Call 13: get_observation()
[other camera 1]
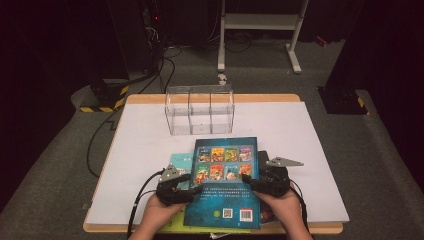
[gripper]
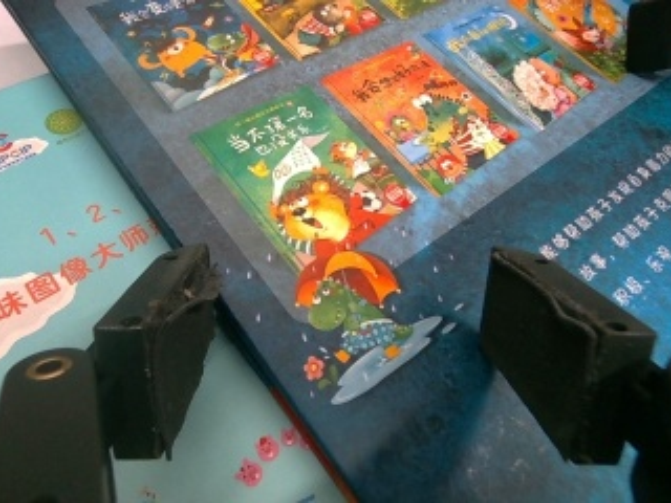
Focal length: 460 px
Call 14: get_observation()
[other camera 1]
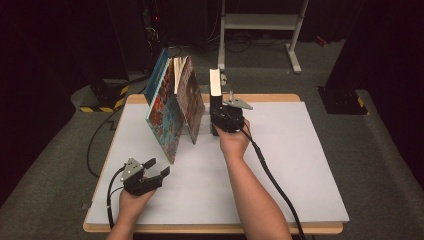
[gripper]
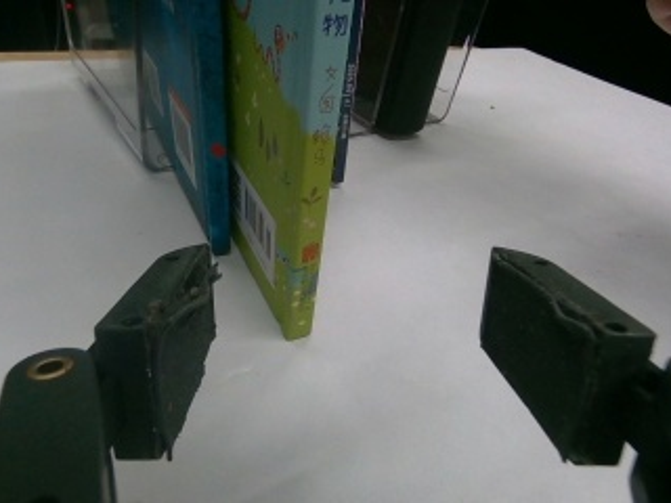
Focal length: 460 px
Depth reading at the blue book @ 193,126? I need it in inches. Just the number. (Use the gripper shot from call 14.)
6.5
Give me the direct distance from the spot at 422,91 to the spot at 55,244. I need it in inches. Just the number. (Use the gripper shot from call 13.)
5.1
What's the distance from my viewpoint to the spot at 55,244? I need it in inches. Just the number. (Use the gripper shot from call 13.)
5.1
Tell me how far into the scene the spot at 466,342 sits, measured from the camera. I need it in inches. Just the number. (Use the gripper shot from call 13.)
4.1
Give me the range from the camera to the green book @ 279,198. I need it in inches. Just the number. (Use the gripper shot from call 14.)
5.4
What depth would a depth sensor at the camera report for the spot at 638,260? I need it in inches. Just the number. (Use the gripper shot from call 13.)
5.1
